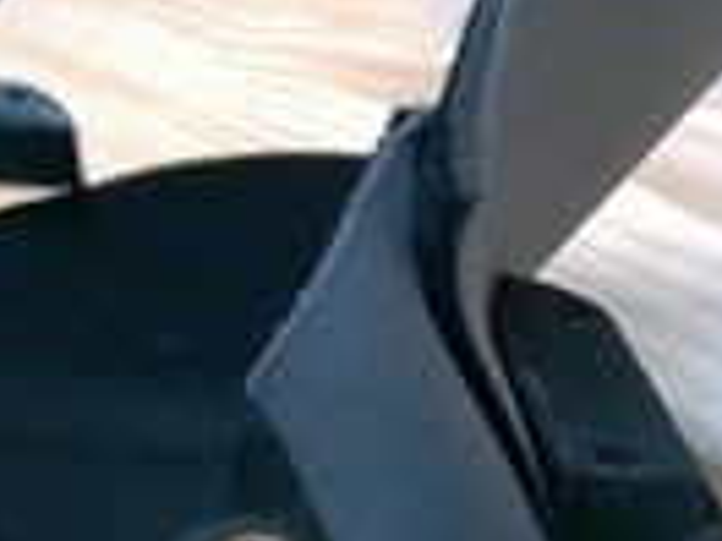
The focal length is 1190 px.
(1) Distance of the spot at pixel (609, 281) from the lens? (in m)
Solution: About 0.267 metres.
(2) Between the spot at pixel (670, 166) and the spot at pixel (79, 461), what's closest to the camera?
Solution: The spot at pixel (79, 461) sits closer.
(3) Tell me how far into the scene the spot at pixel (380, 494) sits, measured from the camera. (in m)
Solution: It's 0.072 metres away.
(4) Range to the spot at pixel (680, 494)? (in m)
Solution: Approximately 0.077 metres.
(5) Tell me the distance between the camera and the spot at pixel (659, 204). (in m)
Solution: 0.275 metres.
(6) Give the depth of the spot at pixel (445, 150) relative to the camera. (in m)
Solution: 0.085 metres or so.
